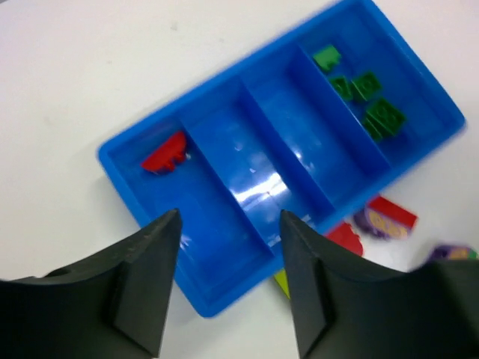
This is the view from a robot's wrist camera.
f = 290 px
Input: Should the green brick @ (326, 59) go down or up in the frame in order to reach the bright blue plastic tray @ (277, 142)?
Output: down
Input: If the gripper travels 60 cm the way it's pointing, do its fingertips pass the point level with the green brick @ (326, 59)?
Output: Yep.
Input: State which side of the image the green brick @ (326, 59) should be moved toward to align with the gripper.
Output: left
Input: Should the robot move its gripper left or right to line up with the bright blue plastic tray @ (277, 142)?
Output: right
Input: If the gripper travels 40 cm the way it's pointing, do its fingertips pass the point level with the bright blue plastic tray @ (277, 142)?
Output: Yep.
